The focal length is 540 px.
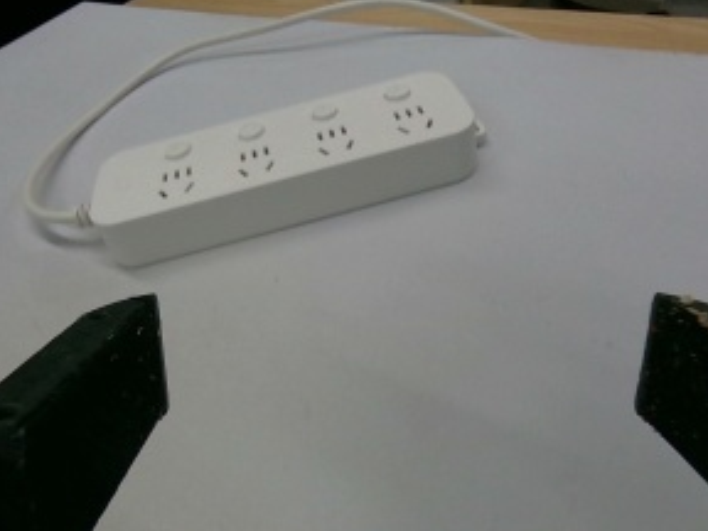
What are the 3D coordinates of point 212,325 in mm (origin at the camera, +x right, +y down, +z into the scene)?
(-65, 28, 245)

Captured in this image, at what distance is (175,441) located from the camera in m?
0.209

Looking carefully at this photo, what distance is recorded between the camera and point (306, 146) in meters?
0.273

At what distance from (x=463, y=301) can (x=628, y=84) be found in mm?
188

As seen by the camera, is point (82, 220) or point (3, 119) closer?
point (82, 220)

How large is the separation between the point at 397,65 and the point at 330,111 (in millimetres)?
110

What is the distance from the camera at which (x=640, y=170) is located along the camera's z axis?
26.6 centimetres

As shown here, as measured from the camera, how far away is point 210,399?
21.9cm

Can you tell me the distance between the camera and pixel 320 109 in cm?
29.1

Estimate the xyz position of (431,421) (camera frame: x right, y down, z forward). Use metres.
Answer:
(0.028, 0.057, 0.197)

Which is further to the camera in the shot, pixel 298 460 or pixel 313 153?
pixel 313 153

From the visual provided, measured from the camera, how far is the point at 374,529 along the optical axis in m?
0.175

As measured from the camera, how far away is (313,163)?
261 mm

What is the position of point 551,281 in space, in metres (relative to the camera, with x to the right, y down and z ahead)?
(0.085, 0.007, 0.230)

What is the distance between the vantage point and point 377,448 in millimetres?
194

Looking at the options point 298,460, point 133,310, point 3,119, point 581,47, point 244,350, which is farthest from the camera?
point 3,119

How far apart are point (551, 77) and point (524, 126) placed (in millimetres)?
55

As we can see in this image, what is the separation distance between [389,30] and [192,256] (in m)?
0.246

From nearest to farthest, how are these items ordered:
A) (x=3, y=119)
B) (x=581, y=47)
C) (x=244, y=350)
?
(x=244, y=350)
(x=581, y=47)
(x=3, y=119)

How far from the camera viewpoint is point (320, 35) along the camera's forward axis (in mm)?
422

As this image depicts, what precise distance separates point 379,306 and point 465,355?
4.4 centimetres

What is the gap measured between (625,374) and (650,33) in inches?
11.30

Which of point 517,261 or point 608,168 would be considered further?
point 608,168
